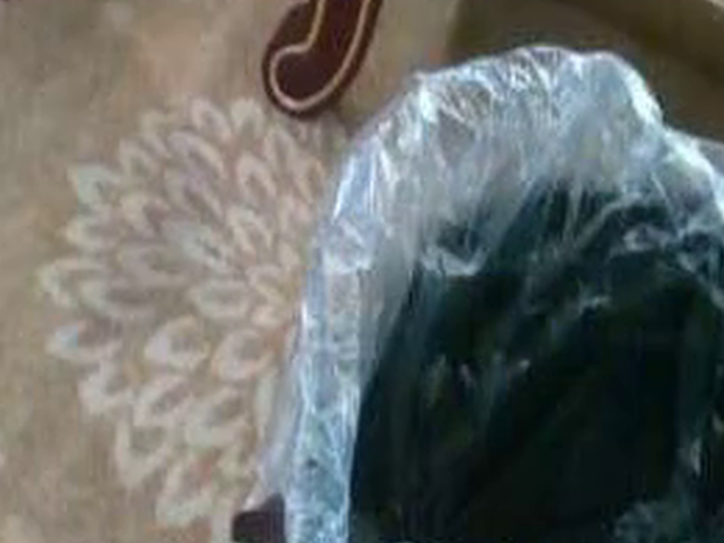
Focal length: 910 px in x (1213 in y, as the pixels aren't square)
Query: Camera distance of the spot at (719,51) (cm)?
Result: 132.2 centimeters
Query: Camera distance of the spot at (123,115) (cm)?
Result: 82.6 centimeters
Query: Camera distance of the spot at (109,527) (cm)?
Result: 59.2 centimeters
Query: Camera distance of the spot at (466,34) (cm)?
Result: 111.6 centimeters
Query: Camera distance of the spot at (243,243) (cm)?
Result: 78.7 centimeters
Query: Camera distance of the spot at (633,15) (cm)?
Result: 129.6 centimeters
